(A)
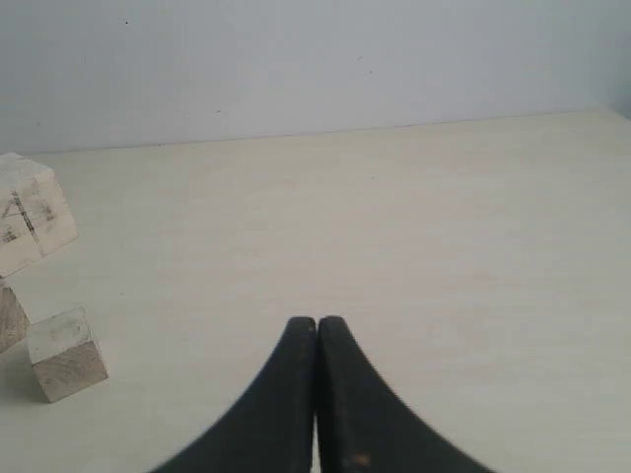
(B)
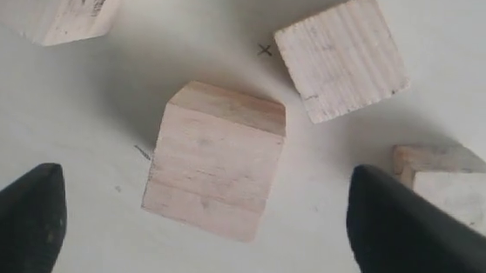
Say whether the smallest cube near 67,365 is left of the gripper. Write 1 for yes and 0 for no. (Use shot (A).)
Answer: 1
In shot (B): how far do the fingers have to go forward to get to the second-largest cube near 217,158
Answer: Looks like 8.1 cm.
